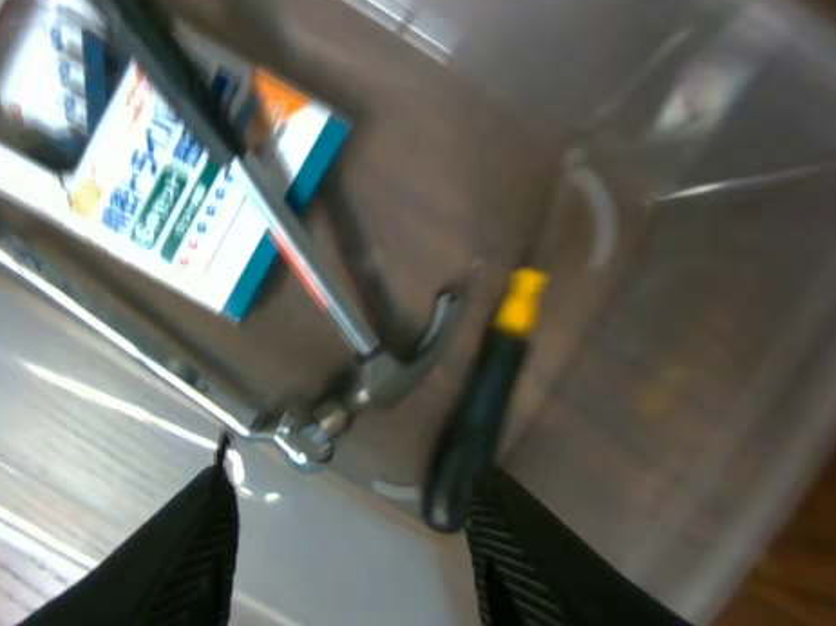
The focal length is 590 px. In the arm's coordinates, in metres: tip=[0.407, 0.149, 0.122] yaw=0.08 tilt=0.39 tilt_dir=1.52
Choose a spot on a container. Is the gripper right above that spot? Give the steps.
Container: at (659, 98)
Spot straight below the gripper: (334, 373)
Error right in the image ≈ 0.123 m
Error up in the image ≈ 0.106 m
Image right, in the arm's axes = (cos(yaw), sin(yaw)) = (cos(0.08), sin(0.08)) = (0.997, 0.080)
Image up, in the arm's axes = (-sin(yaw), cos(yaw)) = (-0.080, 0.997)
Move = error right × image right + error up × image up = 0.123 × (0.997, 0.080) + 0.106 × (-0.080, 0.997) = (0.114, 0.116) m
Target = tip + move = (0.407, 0.149) + (0.114, 0.116) = (0.521, 0.265) m
Length of the move = √(0.114² + 0.116²) = 0.163 m
Lined up (within 0.02 m)? 0.163 ≥ 0.02, so no
